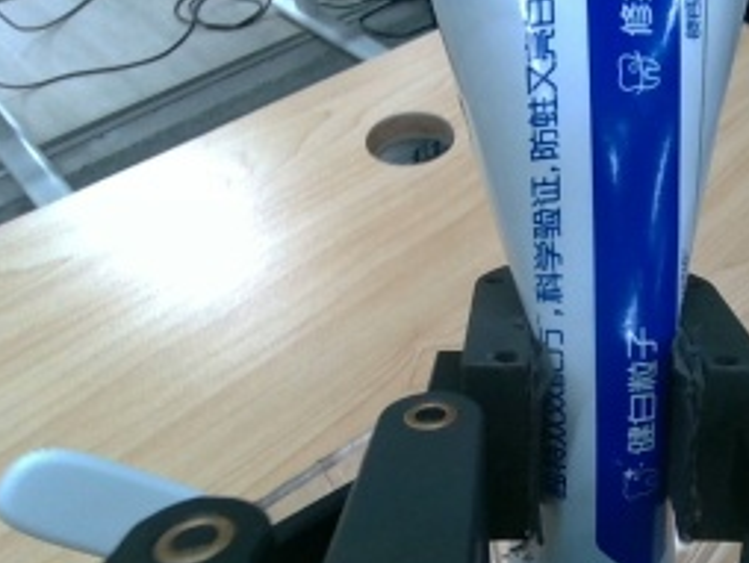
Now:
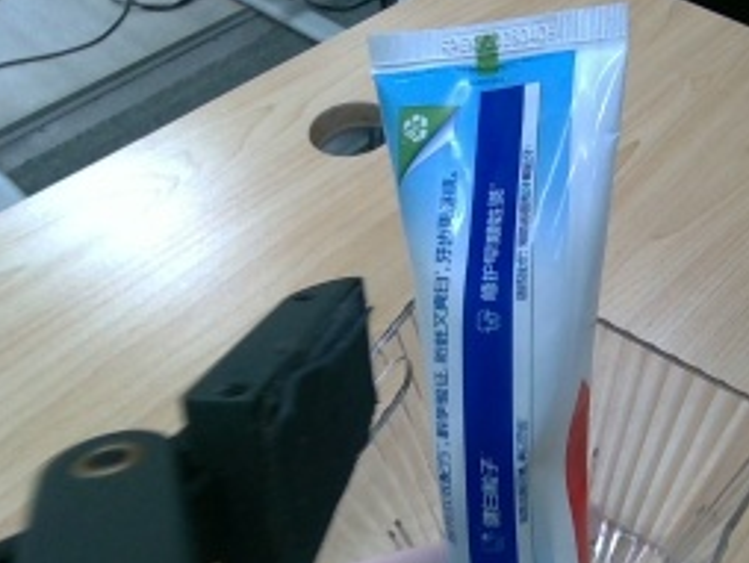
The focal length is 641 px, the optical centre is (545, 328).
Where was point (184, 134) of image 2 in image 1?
[240, 135]
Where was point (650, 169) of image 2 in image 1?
[720, 195]
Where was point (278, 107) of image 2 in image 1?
[336, 113]
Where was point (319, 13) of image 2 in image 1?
[374, 39]
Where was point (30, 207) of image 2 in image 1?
[82, 199]
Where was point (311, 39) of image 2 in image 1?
[364, 63]
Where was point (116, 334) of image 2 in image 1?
[155, 333]
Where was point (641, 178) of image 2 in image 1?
[711, 203]
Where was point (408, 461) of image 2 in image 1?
hidden
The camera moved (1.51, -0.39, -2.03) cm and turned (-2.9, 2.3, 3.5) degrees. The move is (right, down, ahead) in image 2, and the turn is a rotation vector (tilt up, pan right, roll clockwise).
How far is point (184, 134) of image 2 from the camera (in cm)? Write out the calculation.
In image 1: (240, 135)
Lens distortion: small
Without the rotation = (240, 135) rotated by (2.9, -2.3, -3.5) degrees = (190, 115)
Disparity in y = 115 - 134 = -19 px
Pixels from centre = 115 - 328 = -213 px
Depth = (focal length × move down - pixels from centre × move ahead) / disparity = (641 × (-0.39) - (-213) × (-2.03)) / (-19) = (-249.99 - 432.39) / (-19) = -682.38 / (-19) = 35.9 cm
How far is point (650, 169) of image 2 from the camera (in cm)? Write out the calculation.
In image 1: (720, 195)
Lens distortion: small
Without the rotation = (720, 195) rotated by (2.9, -2.3, -3.5) degrees = (685, 153)
Disparity in x = 685 - 650 = 35 px
Pixels from centre = 685 - 545 = 140 px
Depth = (focal length × move right - pixels from centre × move ahead) / disparity = (641 × 1.51 - 140 × (-2.03)) / 35 = (967.91 - (-284.2)) / 35 = 1252.11 / 35 = 35.8 cm
